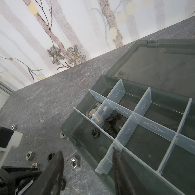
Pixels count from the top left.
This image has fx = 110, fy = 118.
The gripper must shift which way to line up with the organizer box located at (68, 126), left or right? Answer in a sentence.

The answer is left.

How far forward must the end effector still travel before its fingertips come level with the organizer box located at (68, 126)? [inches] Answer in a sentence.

I'd say 7.1 in.

